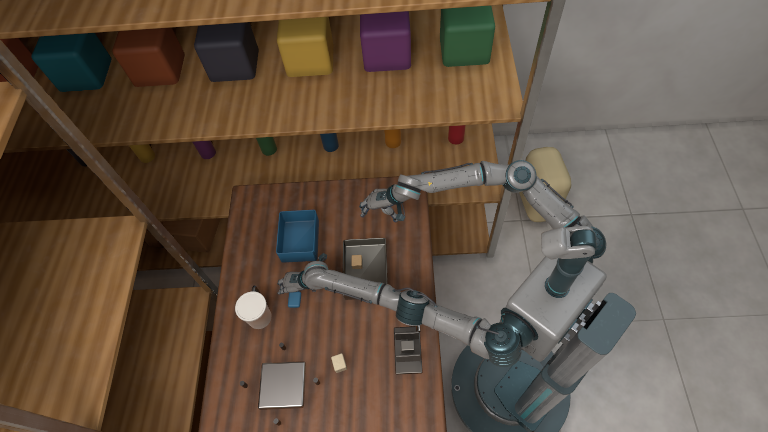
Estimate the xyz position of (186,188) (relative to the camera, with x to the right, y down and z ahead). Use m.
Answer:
(-0.922, -0.128, 2.448)

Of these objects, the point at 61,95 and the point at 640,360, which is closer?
the point at 61,95

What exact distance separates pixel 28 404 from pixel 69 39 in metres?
1.287

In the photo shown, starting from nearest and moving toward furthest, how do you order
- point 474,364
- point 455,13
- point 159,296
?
point 455,13 → point 159,296 → point 474,364

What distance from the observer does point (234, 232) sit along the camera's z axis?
6.724 feet

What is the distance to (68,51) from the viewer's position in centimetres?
189.0

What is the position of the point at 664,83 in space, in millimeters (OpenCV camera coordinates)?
(1529, -722, 2859)

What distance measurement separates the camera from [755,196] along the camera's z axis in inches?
113.94

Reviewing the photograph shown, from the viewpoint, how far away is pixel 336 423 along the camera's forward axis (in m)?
1.674

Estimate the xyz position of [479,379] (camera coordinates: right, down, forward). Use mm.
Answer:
(429, 735, 2356)

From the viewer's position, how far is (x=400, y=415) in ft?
5.494

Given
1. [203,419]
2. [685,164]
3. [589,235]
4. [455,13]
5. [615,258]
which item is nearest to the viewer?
[589,235]

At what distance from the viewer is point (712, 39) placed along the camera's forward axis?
8.533ft

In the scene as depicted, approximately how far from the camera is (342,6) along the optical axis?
1435mm

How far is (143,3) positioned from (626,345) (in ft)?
8.057

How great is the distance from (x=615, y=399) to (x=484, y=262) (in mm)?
884

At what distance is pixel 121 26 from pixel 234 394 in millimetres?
1177

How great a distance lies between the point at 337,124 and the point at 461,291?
124.5cm

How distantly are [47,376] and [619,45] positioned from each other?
2.723 m

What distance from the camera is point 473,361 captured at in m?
2.490

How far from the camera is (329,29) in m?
1.973

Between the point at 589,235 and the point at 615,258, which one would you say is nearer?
the point at 589,235

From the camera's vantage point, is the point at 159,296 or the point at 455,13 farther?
the point at 159,296
